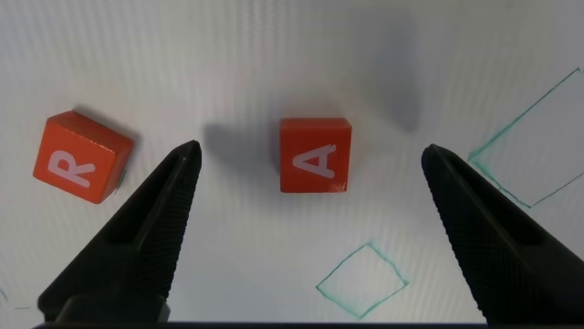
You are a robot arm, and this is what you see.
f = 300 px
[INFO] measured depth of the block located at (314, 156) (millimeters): 121
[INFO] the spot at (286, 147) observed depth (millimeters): 120
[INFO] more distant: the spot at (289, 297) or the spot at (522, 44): spot at (289, 297)
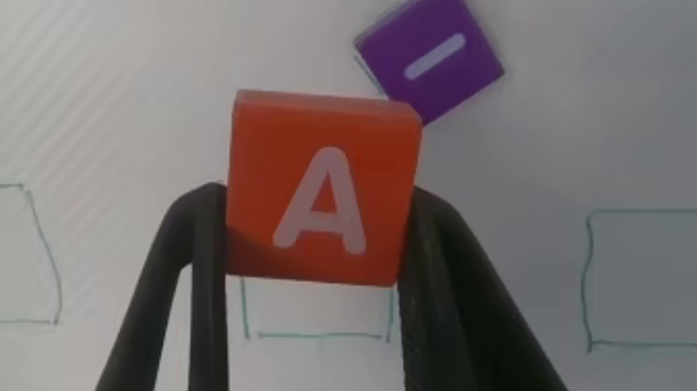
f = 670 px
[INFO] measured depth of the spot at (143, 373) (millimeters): 84
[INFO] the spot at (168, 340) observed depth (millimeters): 223
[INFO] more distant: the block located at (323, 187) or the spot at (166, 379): spot at (166, 379)
